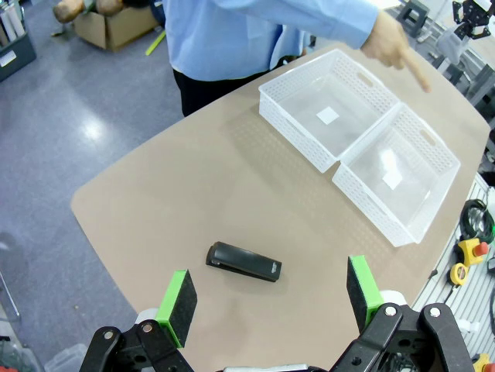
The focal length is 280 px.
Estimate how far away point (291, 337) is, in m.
0.42
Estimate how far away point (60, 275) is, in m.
1.17
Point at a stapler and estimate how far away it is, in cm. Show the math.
Pixel: (244, 263)
Edge pixels: (208, 252), (280, 272)
Size in pixels = √((280 − 208)² + (272 − 252)²) = 75 px
Physical size ≈ 11.7 cm
Depth = focal length × physical size / size in pixels = 280 × 11.7 / 75 = 43.7 cm
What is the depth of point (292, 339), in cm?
41.6
